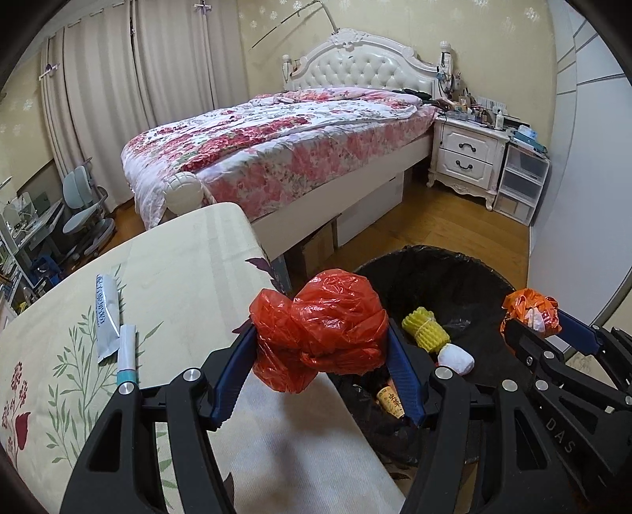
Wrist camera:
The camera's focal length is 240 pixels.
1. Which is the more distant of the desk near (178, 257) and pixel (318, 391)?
The desk near (178, 257), by depth.
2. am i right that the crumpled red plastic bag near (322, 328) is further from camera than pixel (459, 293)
No.
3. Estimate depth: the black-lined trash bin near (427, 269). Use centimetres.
I'd estimate 32.3cm.
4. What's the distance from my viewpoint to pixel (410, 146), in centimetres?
It's roughly 122.7cm from the lens.
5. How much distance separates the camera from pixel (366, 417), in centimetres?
Pixel (366, 417) sits about 19.4cm away.
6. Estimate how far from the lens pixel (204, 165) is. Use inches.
Depth: 20.8in.
